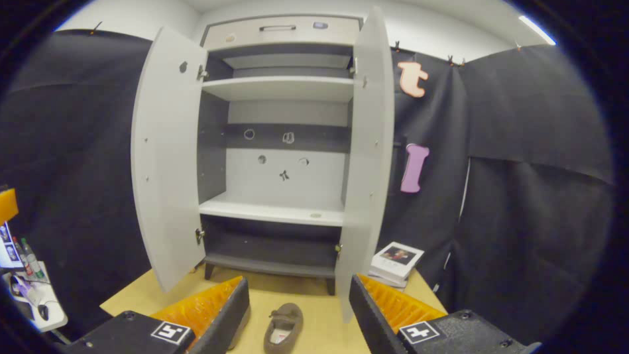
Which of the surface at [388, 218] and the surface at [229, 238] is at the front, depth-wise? the surface at [229, 238]
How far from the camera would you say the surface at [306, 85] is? 585mm
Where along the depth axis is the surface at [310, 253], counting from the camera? 727mm
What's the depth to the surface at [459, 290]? 887mm
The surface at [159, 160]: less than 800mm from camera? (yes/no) yes
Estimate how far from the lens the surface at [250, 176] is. 871mm
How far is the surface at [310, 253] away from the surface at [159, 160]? 606mm
